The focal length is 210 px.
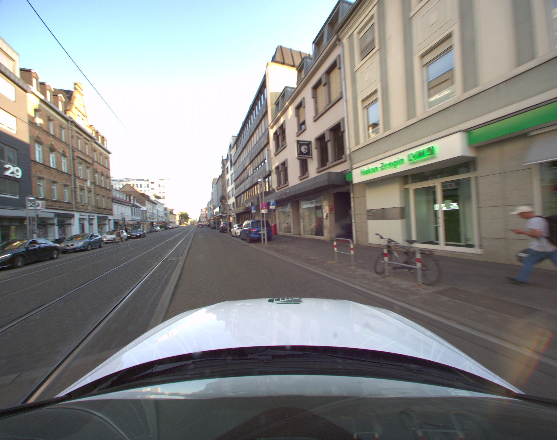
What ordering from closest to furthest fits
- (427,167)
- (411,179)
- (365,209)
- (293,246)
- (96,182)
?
(427,167), (411,179), (365,209), (293,246), (96,182)

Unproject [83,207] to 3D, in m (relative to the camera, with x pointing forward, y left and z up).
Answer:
(30.39, 29.05, 1.60)

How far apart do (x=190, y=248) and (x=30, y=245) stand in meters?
7.91

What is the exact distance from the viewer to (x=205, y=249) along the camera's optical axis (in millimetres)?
12359

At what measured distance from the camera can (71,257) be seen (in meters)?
13.0

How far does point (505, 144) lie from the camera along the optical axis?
5484 millimetres

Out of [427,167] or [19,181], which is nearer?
[427,167]

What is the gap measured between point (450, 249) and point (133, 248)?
703 inches

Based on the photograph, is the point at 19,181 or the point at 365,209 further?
the point at 19,181

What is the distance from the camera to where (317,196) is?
47.9 feet

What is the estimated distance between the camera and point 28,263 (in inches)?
439

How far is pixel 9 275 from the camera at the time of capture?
25.1 ft

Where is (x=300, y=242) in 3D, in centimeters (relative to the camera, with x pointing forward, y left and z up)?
(1324, -117, -146)

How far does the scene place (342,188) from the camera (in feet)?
37.8

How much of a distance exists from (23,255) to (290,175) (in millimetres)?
16663

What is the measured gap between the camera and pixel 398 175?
27.9ft

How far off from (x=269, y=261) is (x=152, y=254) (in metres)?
7.12

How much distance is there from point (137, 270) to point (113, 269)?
1.43 m

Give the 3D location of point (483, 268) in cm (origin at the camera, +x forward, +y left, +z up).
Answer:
(522, -505, -122)

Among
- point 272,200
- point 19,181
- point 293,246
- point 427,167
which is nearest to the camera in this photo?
point 427,167

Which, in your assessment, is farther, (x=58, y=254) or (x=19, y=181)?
(x=19, y=181)

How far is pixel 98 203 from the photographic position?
35718mm

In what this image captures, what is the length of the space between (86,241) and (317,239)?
1828cm
